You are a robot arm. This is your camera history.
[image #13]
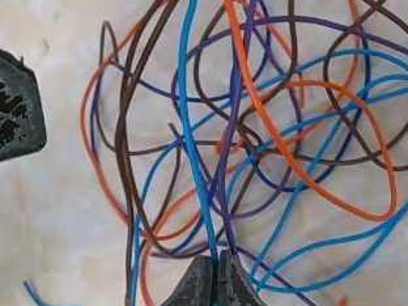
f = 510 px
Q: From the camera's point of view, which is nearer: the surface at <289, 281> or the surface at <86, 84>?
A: The surface at <289, 281>.
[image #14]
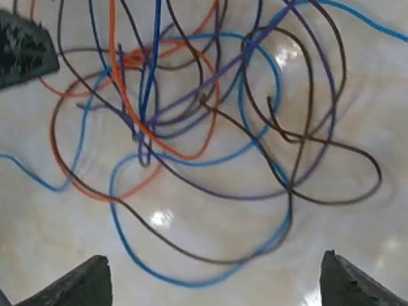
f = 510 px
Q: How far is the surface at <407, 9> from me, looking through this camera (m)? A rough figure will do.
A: ~0.23 m.
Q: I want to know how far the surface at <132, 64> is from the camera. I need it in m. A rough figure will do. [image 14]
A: ~0.30 m.
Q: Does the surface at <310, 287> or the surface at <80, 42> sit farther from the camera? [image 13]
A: The surface at <80, 42>.
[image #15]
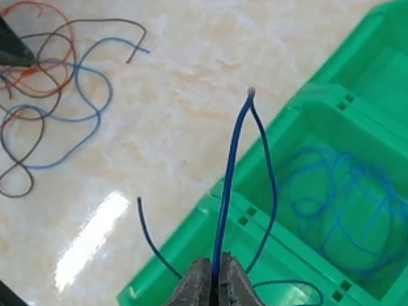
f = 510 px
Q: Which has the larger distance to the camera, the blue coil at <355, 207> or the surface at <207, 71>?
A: The surface at <207, 71>.
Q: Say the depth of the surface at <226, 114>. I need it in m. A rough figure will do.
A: ~0.52 m.
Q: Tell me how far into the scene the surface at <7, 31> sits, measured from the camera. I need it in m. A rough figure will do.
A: ~0.52 m.
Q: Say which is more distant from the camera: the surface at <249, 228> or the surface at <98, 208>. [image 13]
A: The surface at <98, 208>.
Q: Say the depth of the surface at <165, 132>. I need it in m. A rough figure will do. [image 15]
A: ~0.52 m.
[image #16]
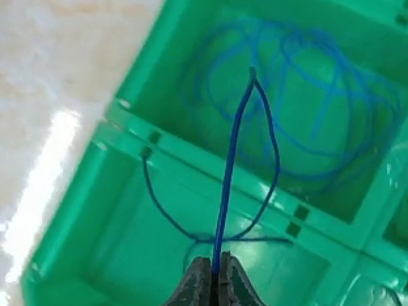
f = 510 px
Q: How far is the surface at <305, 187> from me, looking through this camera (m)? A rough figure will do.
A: ~0.33 m.
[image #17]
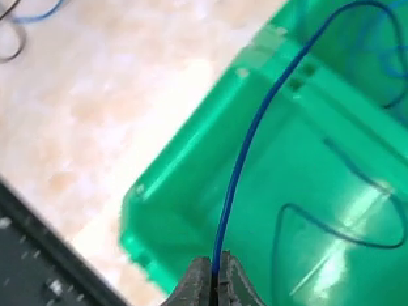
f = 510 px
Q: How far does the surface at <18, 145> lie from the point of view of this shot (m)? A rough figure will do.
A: ~0.39 m.
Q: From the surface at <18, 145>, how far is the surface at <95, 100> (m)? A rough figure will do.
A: ~0.07 m.
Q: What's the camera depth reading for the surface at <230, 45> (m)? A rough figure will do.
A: ~0.34 m.
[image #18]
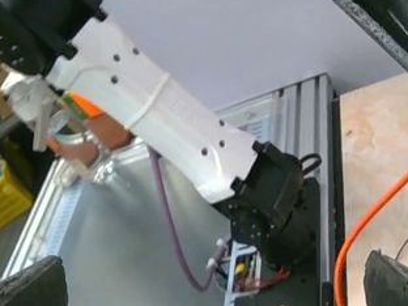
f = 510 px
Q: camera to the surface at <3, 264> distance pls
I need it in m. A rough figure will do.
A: ~2.35 m.
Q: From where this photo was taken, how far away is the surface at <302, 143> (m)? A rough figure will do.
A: ~0.70 m.
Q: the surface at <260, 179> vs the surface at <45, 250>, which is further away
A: The surface at <45, 250>.
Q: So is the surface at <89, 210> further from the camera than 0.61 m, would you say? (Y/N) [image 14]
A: N.
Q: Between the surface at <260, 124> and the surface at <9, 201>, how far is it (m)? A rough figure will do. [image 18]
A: ~2.05 m.
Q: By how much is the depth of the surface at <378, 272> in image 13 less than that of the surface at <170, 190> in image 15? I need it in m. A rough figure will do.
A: 0.32 m.
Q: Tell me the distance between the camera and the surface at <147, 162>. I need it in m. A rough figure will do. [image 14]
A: ~0.29 m.
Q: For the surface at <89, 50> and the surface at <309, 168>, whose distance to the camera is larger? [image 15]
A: The surface at <89, 50>.
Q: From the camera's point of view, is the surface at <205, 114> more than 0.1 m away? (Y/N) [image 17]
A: Y.
